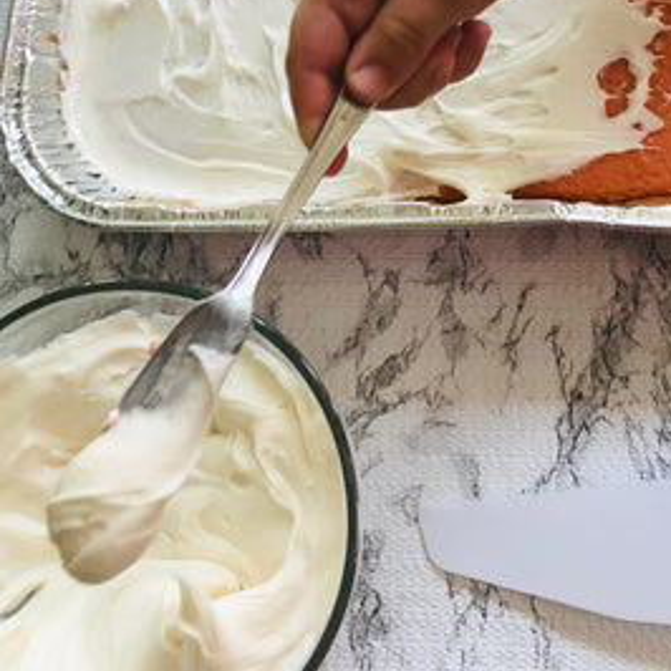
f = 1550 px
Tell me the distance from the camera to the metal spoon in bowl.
44.8 cm
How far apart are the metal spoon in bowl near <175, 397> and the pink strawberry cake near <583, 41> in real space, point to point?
18.8 cm
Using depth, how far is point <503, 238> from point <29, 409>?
16.9 cm
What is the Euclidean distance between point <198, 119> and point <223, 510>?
13.6 cm
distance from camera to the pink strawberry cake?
53.4 cm
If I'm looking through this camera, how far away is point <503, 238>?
54.5 cm
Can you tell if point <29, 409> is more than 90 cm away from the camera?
no
